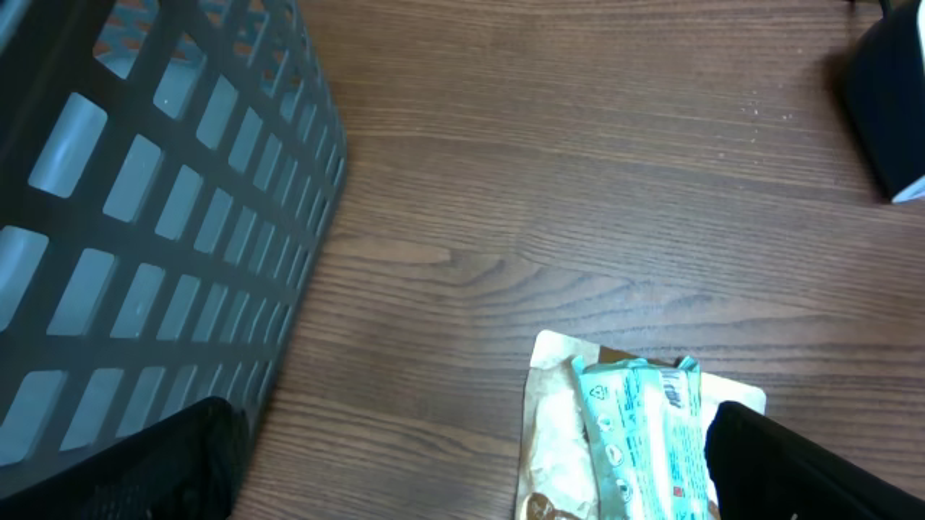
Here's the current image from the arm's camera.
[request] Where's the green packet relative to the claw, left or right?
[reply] The green packet lies to the gripper's right.
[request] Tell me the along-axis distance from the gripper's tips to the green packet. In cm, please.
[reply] Only counting the approach direction, the green packet is forward of the fingertip plane by 14.9cm.
